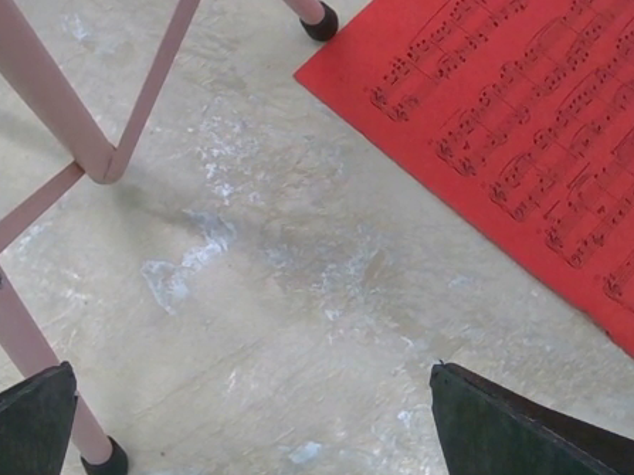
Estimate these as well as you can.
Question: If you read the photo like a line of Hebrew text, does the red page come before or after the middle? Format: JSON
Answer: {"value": "before"}

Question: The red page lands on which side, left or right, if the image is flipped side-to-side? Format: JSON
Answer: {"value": "left"}

